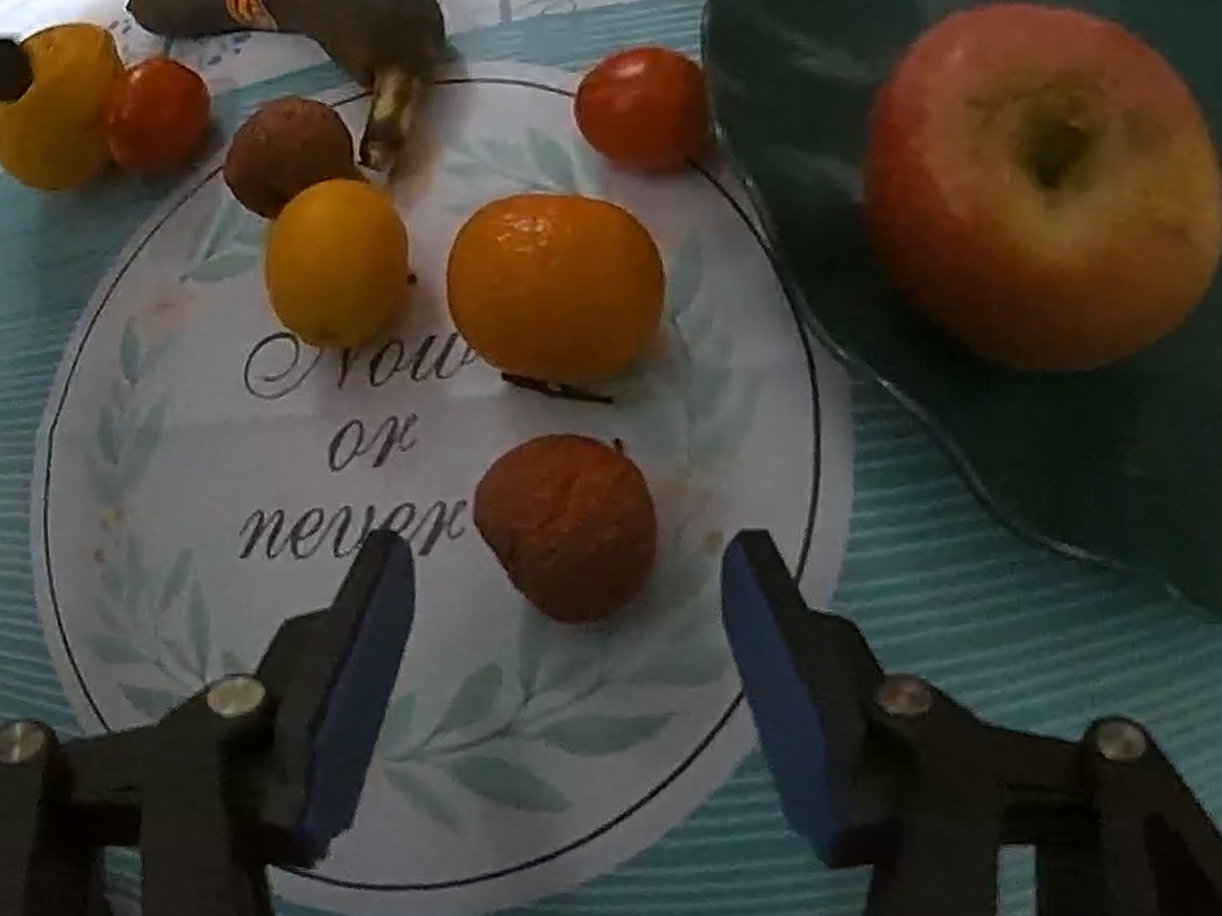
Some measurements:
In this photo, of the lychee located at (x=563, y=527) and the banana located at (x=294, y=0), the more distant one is the banana.
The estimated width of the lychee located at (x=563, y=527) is 0.027 m.
